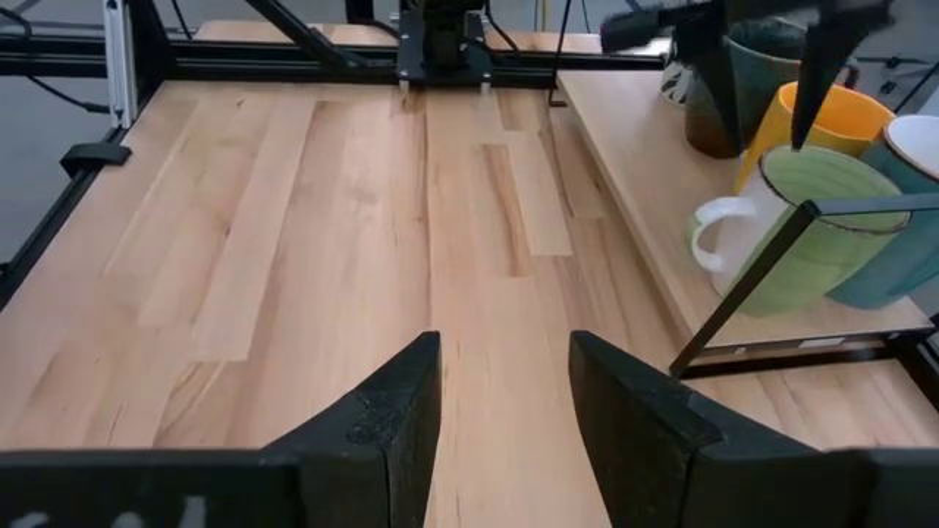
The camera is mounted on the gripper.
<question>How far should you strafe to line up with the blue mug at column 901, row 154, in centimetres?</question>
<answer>right: 27.0cm</answer>
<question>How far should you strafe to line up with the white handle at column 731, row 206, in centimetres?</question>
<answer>right: 16.2cm</answer>
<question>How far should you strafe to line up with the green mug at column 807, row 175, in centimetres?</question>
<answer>right: 22.2cm</answer>
